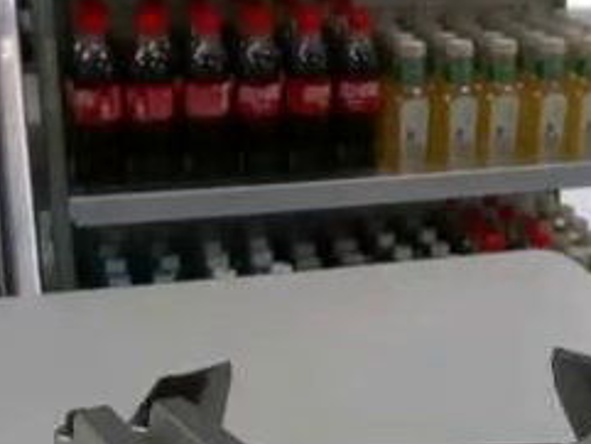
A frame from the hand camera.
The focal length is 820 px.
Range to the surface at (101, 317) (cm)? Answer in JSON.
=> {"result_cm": 59.3}
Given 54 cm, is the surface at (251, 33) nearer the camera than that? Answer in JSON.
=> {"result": false}
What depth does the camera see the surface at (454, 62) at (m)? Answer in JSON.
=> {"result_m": 1.143}
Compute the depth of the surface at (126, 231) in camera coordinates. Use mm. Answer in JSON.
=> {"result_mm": 1331}
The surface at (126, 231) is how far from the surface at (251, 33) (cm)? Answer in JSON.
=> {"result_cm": 41.5}
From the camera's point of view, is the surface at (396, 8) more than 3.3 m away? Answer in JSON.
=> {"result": false}
